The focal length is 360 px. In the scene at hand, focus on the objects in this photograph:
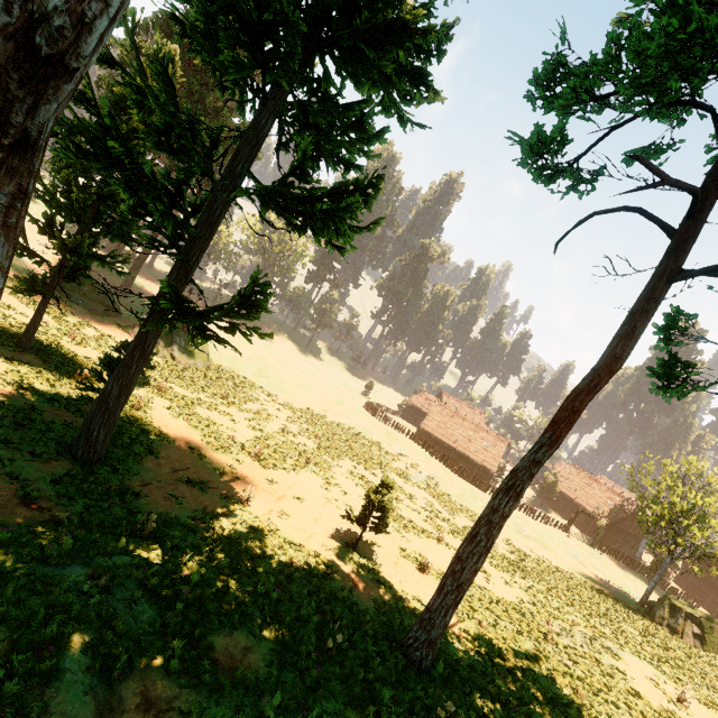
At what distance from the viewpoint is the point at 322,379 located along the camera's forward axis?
62.8m

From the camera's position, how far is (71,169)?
15.3 metres

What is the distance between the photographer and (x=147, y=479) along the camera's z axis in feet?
45.6

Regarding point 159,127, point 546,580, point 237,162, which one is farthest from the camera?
point 546,580

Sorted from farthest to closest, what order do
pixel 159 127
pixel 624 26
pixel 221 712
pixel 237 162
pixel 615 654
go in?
pixel 615 654 → pixel 159 127 → pixel 237 162 → pixel 624 26 → pixel 221 712

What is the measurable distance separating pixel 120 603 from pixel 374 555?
452 inches

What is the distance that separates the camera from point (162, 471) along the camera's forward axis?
14.9 metres

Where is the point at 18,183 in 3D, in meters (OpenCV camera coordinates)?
(-2.13, -1.10, 2.25)

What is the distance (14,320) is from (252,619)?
74.5 feet

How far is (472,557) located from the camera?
33.5ft

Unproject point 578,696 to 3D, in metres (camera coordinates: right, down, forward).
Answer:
(7.37, 11.33, 12.06)

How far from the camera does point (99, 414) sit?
12.2 meters

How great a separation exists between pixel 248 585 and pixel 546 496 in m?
64.9

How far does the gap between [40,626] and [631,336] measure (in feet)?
45.7

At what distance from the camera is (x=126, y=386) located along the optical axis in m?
12.3

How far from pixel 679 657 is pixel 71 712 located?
27816 mm

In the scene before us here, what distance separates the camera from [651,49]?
248 inches

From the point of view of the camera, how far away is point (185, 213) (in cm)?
1395

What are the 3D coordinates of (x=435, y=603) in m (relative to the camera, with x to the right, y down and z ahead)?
(2.24, 7.10, 10.45)

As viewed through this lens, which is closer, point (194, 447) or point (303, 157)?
point (303, 157)

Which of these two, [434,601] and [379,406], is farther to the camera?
[379,406]

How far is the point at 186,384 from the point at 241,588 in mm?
21556

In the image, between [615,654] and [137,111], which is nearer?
[137,111]
